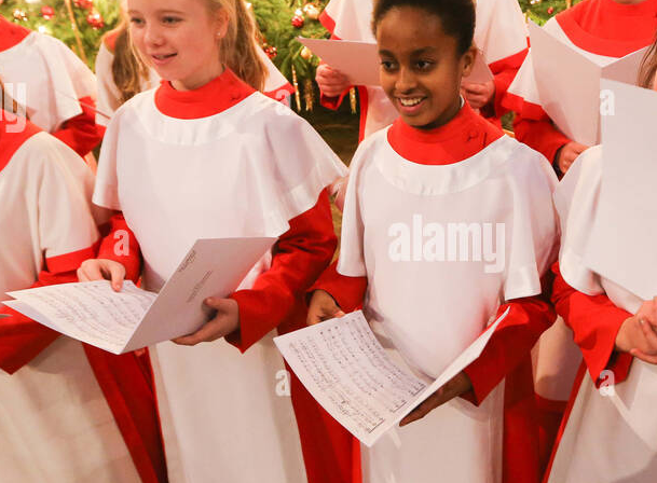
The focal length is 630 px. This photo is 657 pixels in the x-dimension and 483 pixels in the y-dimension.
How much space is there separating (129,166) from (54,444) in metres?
0.91

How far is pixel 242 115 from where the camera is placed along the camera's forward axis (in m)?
1.85

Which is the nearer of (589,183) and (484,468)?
(589,183)

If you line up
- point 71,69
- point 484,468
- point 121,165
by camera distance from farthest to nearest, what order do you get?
point 71,69 → point 121,165 → point 484,468

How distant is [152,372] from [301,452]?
0.64 meters

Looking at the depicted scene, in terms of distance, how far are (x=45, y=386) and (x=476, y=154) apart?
148 cm

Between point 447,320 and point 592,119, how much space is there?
97cm

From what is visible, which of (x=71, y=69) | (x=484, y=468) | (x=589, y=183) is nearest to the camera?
(x=589, y=183)

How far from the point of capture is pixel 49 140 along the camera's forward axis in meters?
2.05

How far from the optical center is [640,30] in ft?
7.60

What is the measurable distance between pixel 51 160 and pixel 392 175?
1.01 m

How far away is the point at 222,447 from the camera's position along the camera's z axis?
6.80 ft

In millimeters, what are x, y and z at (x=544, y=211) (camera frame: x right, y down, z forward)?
(549, -74, 1534)

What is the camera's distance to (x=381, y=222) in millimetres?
1674

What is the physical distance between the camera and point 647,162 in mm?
1061

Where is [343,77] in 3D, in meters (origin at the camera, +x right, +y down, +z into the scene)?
(0.09, -0.68, 2.75)

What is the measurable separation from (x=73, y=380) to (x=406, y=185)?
1237 millimetres

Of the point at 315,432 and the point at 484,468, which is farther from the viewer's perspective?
the point at 315,432

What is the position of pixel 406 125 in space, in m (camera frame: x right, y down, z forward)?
(0.21, -0.30, 1.65)

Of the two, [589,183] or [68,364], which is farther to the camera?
[68,364]

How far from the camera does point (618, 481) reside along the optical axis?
54.8 inches

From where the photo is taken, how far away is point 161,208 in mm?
1927

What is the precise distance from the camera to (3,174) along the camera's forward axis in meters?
1.98
